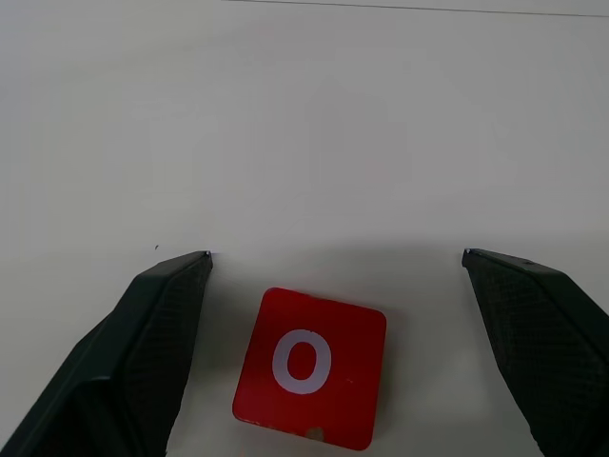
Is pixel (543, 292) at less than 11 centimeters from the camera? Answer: yes
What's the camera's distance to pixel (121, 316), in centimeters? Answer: 6 centimeters
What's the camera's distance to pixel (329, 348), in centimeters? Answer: 9 centimeters
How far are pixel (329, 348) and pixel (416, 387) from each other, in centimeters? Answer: 3 centimeters
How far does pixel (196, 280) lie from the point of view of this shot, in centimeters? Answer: 8 centimeters
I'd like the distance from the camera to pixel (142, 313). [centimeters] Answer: 6 centimeters
